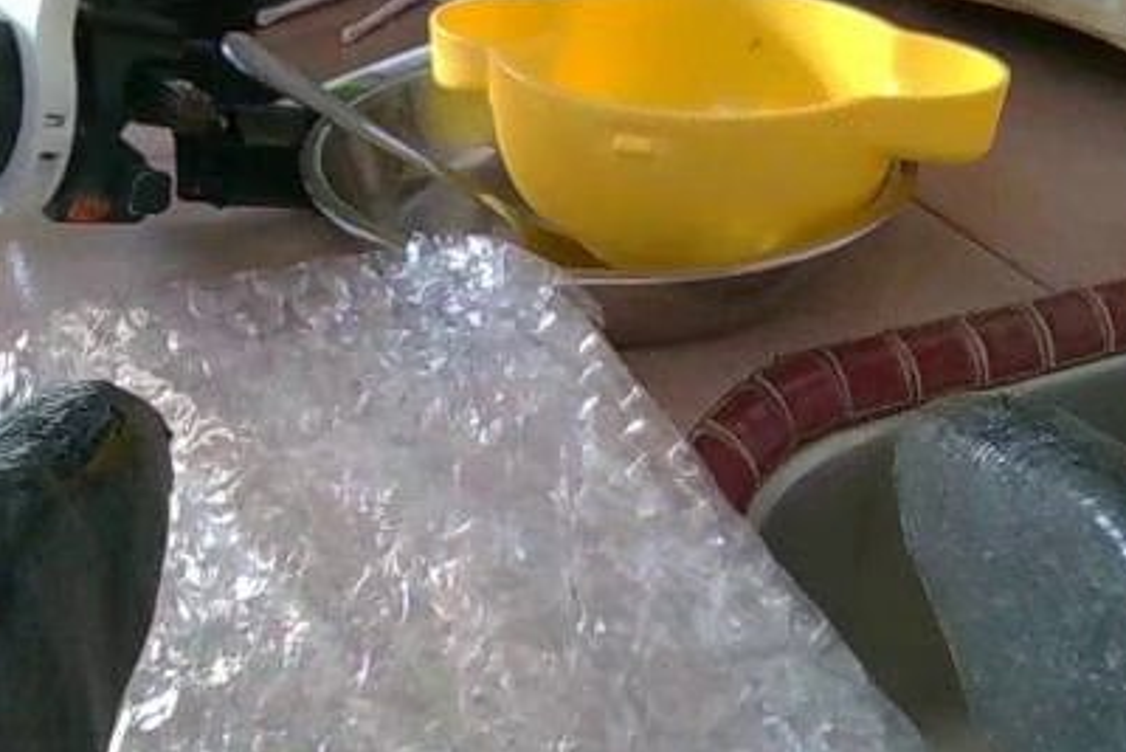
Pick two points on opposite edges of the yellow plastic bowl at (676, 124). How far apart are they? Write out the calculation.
Actual span ≈ 11.9 cm
Endpoints: (497, 133), (1000, 110)
Apparent span = √((1000 - 497)² + (133 - 110)²) = 504 px
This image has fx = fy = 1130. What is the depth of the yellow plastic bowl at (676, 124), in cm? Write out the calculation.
Depth = focal length × actual span / apparent span = 1130 × 11.9 / 504 = 26.7 cm
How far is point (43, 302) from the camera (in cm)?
31.6
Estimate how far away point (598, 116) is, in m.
0.25
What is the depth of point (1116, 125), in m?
0.37
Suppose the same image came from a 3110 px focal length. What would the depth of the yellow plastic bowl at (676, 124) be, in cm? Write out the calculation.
Depth = focal length × actual span / apparent span = 3110 × 11.9 / 504 = 73.4 cm
